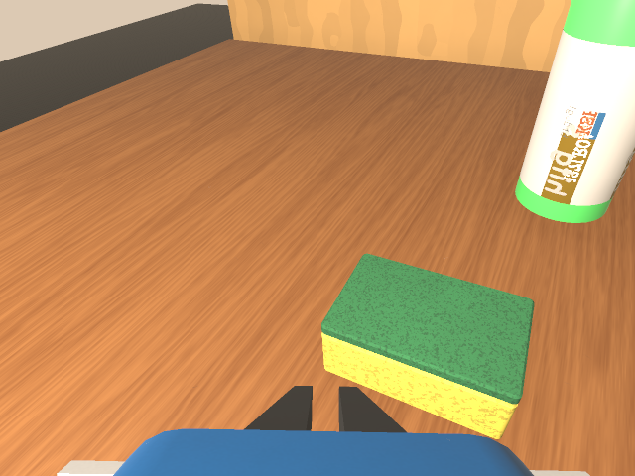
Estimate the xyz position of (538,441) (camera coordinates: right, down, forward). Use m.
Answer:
(0.097, 0.089, 0.182)

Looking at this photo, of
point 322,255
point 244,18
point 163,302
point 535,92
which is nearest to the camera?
point 163,302

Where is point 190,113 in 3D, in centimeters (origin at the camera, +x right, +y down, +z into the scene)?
(-15.0, -14.7, 48.8)

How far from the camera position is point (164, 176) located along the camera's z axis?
37.8cm

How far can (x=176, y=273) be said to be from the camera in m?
0.277

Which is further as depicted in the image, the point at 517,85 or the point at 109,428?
the point at 517,85

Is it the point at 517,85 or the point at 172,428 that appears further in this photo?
the point at 517,85

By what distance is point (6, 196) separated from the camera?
364mm

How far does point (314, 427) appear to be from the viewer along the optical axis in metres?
0.192

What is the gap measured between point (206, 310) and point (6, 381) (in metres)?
0.107

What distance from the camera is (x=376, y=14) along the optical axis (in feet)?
2.038

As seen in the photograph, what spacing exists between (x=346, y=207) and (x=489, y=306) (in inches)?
6.04

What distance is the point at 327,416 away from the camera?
0.642 feet

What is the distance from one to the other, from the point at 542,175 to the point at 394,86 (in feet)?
0.918

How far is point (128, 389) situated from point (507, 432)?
0.603ft

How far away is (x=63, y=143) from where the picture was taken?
44.3 centimetres

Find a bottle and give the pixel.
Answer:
(583, 116)

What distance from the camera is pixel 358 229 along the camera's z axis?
0.303 meters

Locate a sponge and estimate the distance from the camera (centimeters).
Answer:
[431,342], 18.1 centimeters
